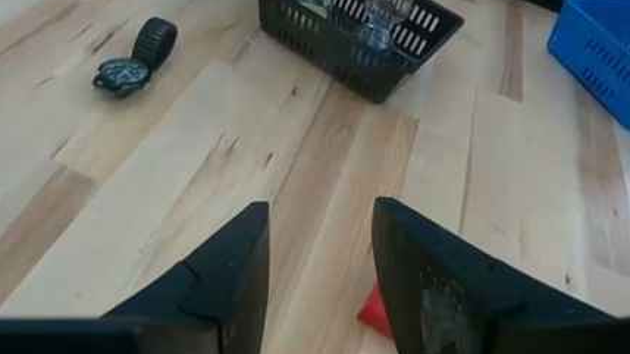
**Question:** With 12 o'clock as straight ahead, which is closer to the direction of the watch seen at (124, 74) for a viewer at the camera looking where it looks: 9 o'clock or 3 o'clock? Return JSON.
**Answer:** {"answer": "9 o'clock"}

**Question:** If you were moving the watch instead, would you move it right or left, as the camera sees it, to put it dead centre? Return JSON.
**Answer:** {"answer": "right"}

